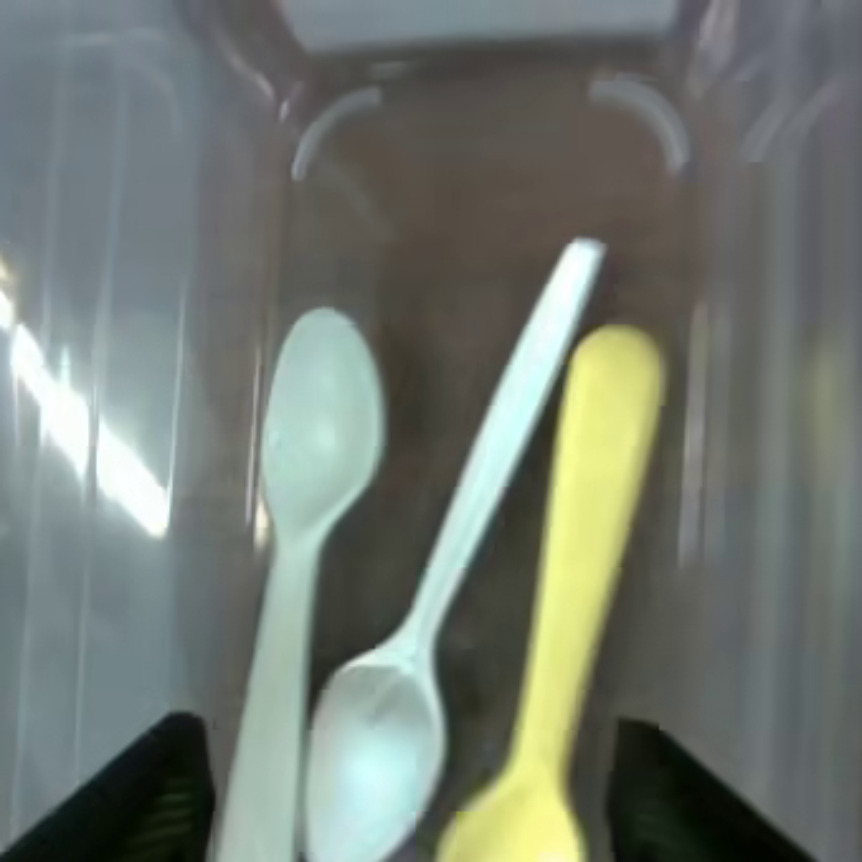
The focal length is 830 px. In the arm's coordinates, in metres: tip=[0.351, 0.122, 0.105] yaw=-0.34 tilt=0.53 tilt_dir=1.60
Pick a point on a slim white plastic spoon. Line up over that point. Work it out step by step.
Slim white plastic spoon: at (455, 571)
Spot straight below the gripper: (500, 623)
Error right in the picture ≈ -0.011 m
Error up in the picture ≈ 0.013 m
Picture right, in the arm's axes = (cos(yaw), sin(yaw)) = (cos(-0.34), sin(-0.34)) = (0.943, -0.333)
Picture up, in the arm's axes = (-sin(yaw), cos(yaw)) = (0.333, 0.943)
Move = error right × picture right + error up × picture up = -0.011 × (0.943, -0.333) + 0.013 × (0.333, 0.943) = (-0.006, 0.016) m
Goal = tip + move = (0.351, 0.122) + (-0.006, 0.016) = (0.345, 0.138) m
Distance to move = √((-0.006)² + 0.016²) = 0.017 m
Lined up already (within 0.02 m)? 0.017 < 0.02, so yes
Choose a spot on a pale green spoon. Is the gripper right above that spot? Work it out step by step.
Pale green spoon: at (302, 584)
Spot straight below the gripper: (500, 623)
Error right in the picture ≈ -0.051 m
Error up in the picture ≈ 0.009 m
Picture right, in the arm's axes = (cos(yaw), sin(yaw)) = (cos(-0.34), sin(-0.34)) = (0.943, -0.333)
Picture up, in the arm's axes = (-sin(yaw), cos(yaw)) = (0.333, 0.943)
Move = error right × picture right + error up × picture up = -0.051 × (0.943, -0.333) + 0.009 × (0.333, 0.943) = (-0.045, 0.025) m
Goal = tip + move = (0.351, 0.122) + (-0.045, 0.025) = (0.306, 0.147) m
Distance to move = √((-0.045)² + 0.025²) = 0.051 m
Lined up (within 0.02 m)? 0.051 ≥ 0.02, so no
